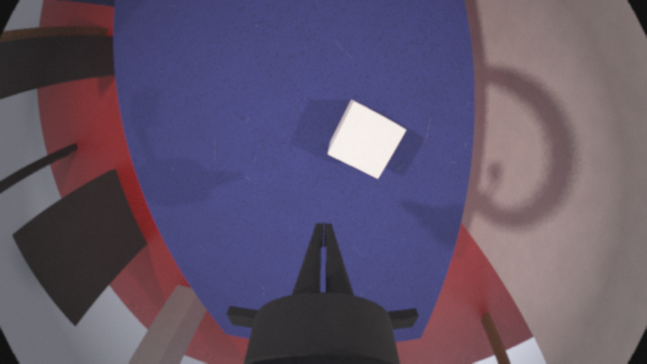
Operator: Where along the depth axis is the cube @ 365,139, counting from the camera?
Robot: 7.9 in
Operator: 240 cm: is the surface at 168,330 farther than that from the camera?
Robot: no
